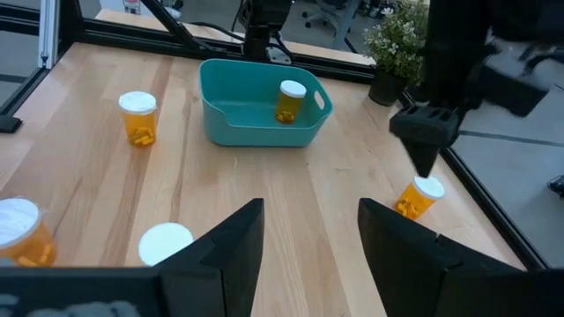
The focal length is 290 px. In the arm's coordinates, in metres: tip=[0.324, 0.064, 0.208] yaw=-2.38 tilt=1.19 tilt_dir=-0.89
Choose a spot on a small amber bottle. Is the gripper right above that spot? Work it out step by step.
Small amber bottle: pixel (419, 195)
Where the gripper would land: below the picture
Error right in the picture: about 0.214 m
Error up in the picture: about 0.184 m
Picture right, in the arm's axes = (cos(yaw), sin(yaw)) = (cos(-2.38), sin(-2.38)) = (-0.724, -0.690)
Picture up, in the arm's axes = (-sin(yaw), cos(yaw)) = (0.690, -0.724)
Move = error right * picture right + error up * picture up = 0.214 * (-0.724, -0.690) + 0.184 * (0.690, -0.724) = (-0.028, -0.281) m
Goal = tip + move = (0.324, 0.064) + (-0.028, -0.281) = (0.296, -0.217) m
Length of the move = sqrt((-0.028)^2 + (-0.281)^2) = 0.282 m
Lined up (within 0.02 m)? 0.282 >= 0.02, so no
